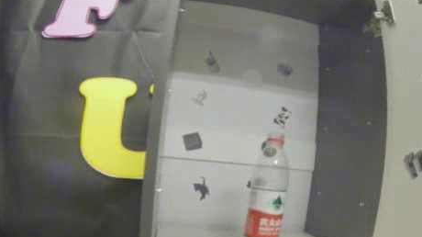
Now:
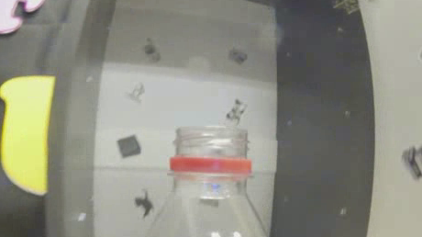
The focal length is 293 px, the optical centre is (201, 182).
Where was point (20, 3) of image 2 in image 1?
[93, 10]
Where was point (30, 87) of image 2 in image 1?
[110, 87]
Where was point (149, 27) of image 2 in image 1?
[210, 41]
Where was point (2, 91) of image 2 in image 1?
[82, 88]
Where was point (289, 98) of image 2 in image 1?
[326, 108]
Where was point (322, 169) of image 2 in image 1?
[348, 168]
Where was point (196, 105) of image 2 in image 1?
[250, 110]
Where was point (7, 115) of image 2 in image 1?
[87, 108]
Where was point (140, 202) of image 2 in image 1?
[198, 187]
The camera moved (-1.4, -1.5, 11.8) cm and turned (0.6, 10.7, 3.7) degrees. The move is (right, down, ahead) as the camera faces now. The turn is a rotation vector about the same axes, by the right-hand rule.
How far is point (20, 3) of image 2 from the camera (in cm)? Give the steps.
Same point in image 1: (93, 10)
Lens distortion: too large to triangulate
Estimated depth ≈ 61.4 cm
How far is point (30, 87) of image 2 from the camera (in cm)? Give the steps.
Same point in image 1: (110, 87)
Lens distortion: too large to triangulate
Estimated depth ≈ 58.4 cm
